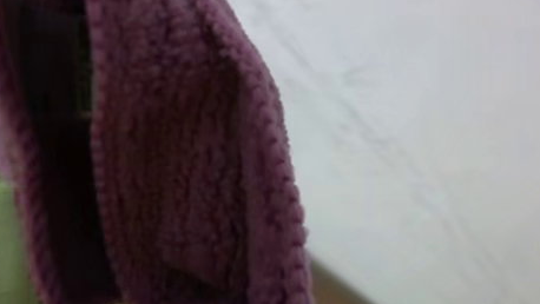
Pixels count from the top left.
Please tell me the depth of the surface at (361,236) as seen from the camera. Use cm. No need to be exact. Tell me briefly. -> The camera is 43 cm from the surface at (361,236).
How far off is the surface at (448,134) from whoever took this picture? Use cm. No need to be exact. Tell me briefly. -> Approximately 28 cm.
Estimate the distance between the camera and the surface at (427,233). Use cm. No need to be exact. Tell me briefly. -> About 39 cm from the camera.
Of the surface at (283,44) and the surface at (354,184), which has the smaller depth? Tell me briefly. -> It looks like the surface at (283,44) is nearer.
